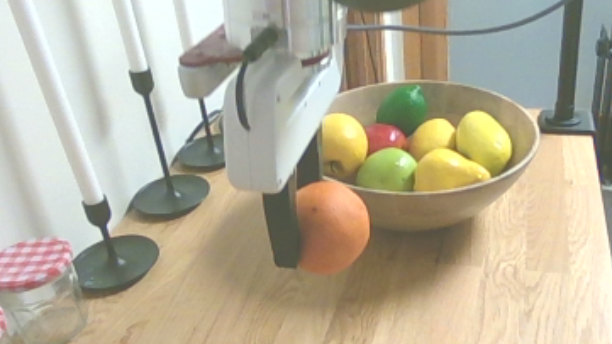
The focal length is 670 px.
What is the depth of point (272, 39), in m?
0.437
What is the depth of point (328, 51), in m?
0.484
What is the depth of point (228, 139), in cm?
42.1
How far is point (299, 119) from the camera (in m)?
0.471
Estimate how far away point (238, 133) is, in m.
0.418
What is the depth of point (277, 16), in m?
0.436
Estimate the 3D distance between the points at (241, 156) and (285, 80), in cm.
5.7
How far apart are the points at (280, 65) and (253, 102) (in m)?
0.035
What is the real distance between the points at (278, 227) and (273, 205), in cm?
2.2
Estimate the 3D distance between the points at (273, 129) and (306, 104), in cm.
7.4
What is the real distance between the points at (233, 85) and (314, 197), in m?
0.188
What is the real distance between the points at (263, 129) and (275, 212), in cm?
10.9
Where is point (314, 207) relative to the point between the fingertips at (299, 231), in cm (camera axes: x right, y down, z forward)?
1.1, -1.9, 2.0
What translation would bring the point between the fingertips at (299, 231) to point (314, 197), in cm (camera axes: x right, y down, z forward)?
1.2, -2.8, 1.6
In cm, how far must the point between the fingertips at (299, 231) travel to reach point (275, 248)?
3.8
